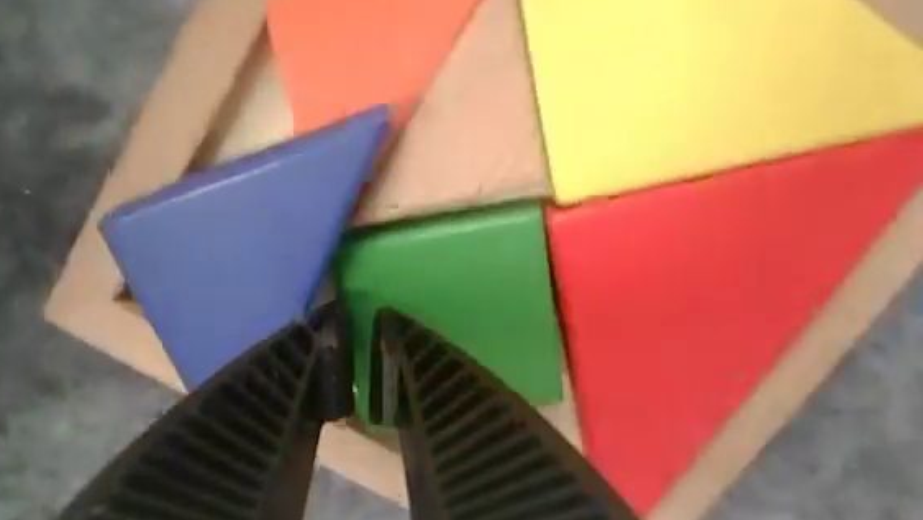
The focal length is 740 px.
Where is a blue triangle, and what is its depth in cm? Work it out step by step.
Location: (236, 248)
Edges: (141, 306), (373, 166)
Size in the image = √((373 − 141)² + (306 − 166)²) = 271 px
Actual size ≈ 4.0 cm
Depth = focal length × actual size ÷ size in the image = 740 × 4.0 ÷ 271 = 10.9 cm
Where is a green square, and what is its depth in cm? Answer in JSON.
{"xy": [464, 282], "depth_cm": 11.8}
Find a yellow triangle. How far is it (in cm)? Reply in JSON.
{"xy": [661, 12], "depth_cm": 11.0}
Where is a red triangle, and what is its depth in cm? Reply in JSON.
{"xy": [694, 291], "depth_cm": 12.0}
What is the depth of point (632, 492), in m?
0.132
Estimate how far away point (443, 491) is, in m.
0.087
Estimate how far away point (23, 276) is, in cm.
12.8
